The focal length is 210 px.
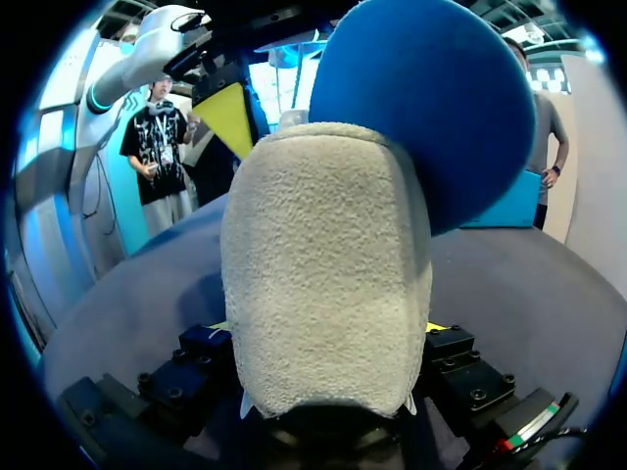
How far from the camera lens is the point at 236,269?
0.060 metres

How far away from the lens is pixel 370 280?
5.4cm

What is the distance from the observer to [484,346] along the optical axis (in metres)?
0.113

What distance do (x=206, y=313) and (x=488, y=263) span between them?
1.127 ft

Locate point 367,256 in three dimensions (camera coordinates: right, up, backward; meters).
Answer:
(0.011, -0.004, -0.054)

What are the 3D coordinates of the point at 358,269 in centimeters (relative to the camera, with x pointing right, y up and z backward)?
(0.8, -0.8, -5.3)

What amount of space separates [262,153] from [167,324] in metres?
0.188

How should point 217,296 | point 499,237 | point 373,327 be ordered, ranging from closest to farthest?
point 373,327
point 217,296
point 499,237

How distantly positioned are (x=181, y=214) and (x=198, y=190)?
2.965 feet

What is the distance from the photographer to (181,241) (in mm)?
319

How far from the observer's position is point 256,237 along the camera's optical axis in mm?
57

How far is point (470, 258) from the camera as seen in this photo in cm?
23.7

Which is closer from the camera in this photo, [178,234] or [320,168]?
[320,168]

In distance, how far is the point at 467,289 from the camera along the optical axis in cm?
18.1

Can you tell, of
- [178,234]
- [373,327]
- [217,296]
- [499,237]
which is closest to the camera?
[373,327]

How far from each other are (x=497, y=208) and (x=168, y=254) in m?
0.636

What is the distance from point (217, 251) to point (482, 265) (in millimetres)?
380

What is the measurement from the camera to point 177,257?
0.856 feet

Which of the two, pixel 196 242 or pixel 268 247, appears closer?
pixel 268 247

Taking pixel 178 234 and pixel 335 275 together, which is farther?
pixel 178 234

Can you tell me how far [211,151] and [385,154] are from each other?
2.036m

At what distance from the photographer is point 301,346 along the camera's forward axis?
5.0 centimetres

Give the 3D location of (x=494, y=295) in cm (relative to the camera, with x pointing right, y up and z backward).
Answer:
(18.1, -5.9, -16.5)
